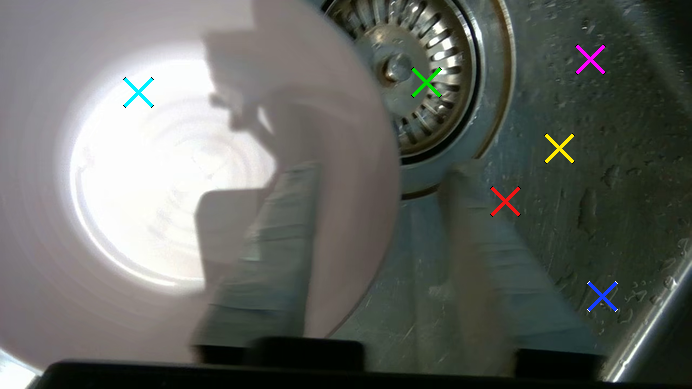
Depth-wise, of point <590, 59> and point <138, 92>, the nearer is point <138, 92>.
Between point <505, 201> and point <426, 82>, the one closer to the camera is point <426, 82>.
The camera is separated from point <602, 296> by 21.4 cm.
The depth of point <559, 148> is 19.1 cm.
